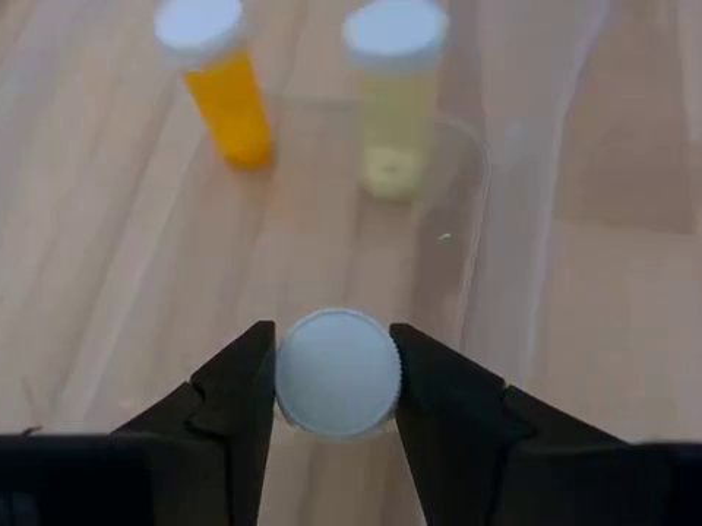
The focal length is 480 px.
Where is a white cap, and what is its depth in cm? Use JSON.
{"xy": [338, 370], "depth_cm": 9.3}
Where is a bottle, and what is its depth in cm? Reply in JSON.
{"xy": [198, 24], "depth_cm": 14.2}
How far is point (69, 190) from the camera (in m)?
0.198
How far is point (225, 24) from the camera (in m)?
0.142
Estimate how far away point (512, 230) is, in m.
0.170
